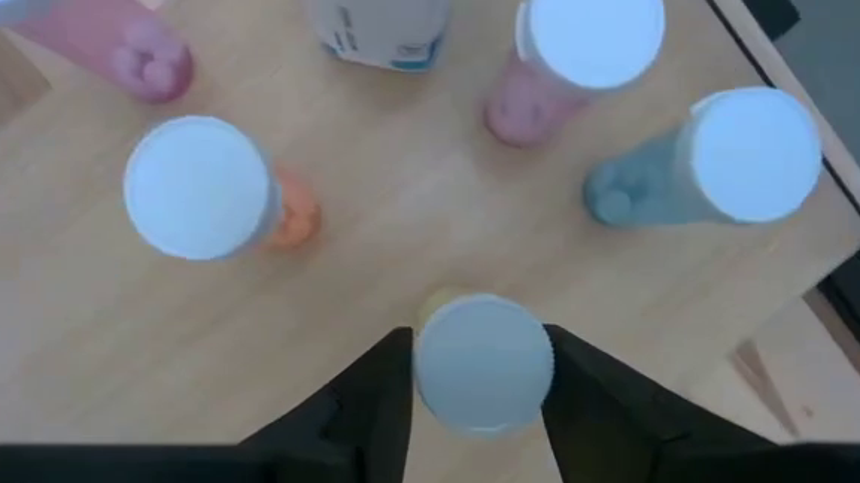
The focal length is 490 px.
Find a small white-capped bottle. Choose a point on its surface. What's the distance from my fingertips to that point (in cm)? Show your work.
Where the fingertips would meet: pixel (479, 346), depth ≈ 10.9 cm
Small white-capped bottle: pixel (483, 361), depth ≈ 9.0 cm
Ahead = object depth − fingertip depth = 9.0 − 10.9 = -1.9 cm
Right of the fingertips ≈ -0.1 cm
Down from the fingertips ≈ 0.0 cm
Total distance = √(ahead² + right² + down²) = √((-1.9)² + (-0.1)² + 0.0²) = 1.9 cm
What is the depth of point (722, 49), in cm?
15.5
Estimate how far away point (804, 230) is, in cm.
15.9
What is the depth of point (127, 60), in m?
0.13
